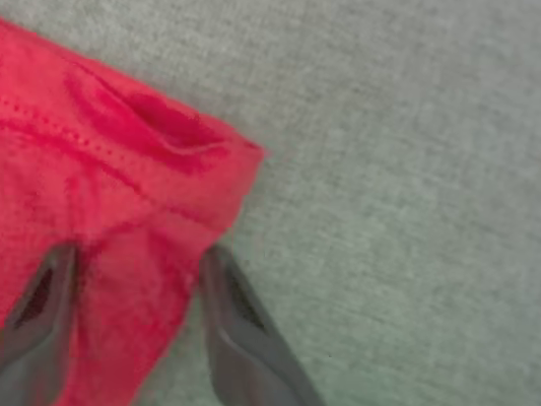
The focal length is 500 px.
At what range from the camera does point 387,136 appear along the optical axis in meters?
0.118

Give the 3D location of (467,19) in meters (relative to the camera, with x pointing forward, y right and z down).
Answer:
(0.125, 0.042, -0.040)

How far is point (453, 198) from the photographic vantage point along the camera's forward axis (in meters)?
0.120

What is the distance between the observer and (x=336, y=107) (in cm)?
11.5

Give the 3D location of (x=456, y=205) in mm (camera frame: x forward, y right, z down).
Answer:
(120, 38, 1)

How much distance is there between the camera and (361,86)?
118 millimetres

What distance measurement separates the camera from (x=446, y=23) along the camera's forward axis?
0.123 m

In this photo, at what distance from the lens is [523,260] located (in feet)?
0.410

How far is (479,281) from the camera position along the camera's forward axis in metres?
0.121

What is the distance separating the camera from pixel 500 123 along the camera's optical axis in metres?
0.125

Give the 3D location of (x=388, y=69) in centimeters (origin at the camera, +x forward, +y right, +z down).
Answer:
(12.0, 2.4, -2.9)

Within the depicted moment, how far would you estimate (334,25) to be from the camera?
0.388 ft
